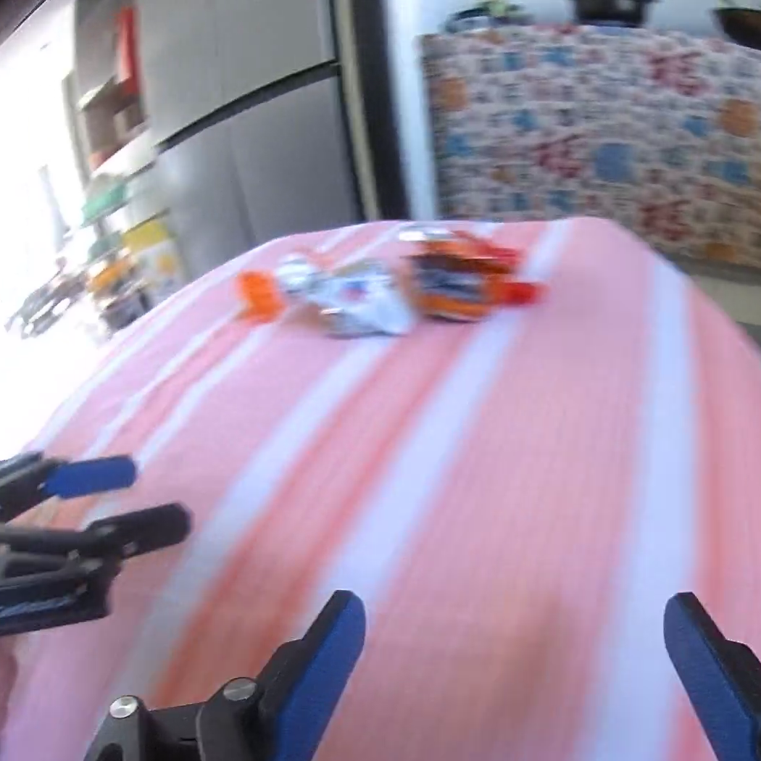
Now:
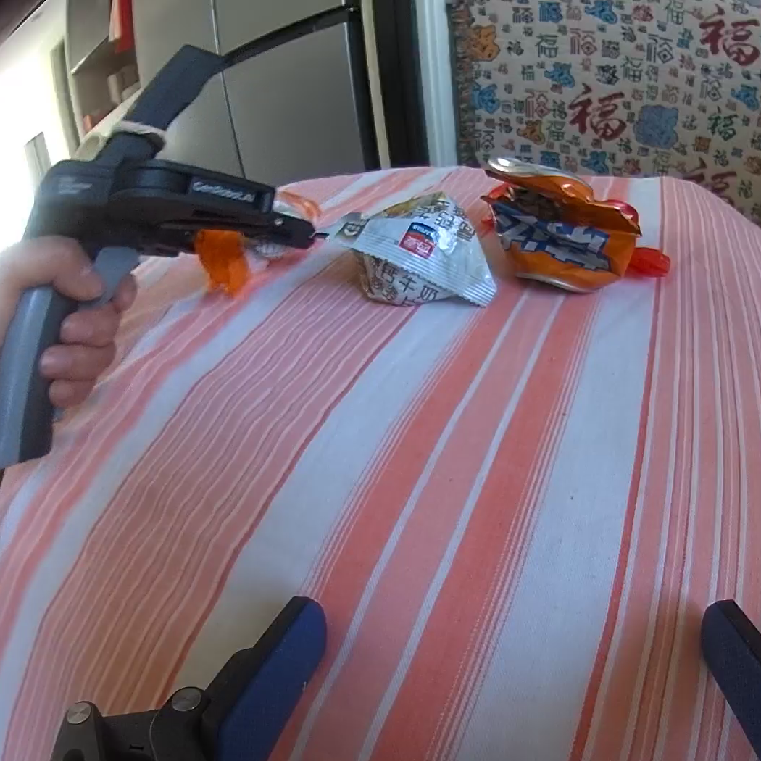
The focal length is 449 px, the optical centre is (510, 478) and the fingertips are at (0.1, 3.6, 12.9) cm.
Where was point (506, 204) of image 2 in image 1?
[418, 263]
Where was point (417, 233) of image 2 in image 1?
[358, 288]
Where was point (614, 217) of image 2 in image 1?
[490, 264]
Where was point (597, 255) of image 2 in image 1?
[484, 292]
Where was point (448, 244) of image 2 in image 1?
[380, 294]
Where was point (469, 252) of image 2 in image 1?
[393, 299]
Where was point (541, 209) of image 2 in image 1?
[439, 265]
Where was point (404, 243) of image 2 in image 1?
[350, 295]
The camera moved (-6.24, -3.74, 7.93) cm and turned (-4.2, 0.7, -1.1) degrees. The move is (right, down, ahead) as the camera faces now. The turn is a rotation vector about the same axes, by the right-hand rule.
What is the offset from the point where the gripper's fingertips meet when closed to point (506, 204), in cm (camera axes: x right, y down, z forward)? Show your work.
Match in image 1: (418, 263)
Lens distortion: too large to triangulate
Depth by eye: about 20.1 cm
Right of the camera: about -0.2 cm
Down from the camera: about -14.2 cm
Offset = (right, down, depth) - fingertips = (-0.2, -14.2, 20.1) - (0.1, 3.6, 12.9) = (-0.3, -17.8, 7.2) cm
Would the fingertips close on that exact spot? no
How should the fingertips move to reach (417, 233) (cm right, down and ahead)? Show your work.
Match in image 1: (358, 288)
Lens distortion: too large to triangulate
Depth by eye: about 17.9 cm
Right of the camera: about -4.2 cm
Down from the camera: about -11.1 cm
Offset = (right, down, depth) - fingertips = (-4.2, -11.1, 17.9) - (0.1, 3.6, 12.9) = (-4.3, -14.7, 5.0) cm
Would the fingertips close on that exact spot? no
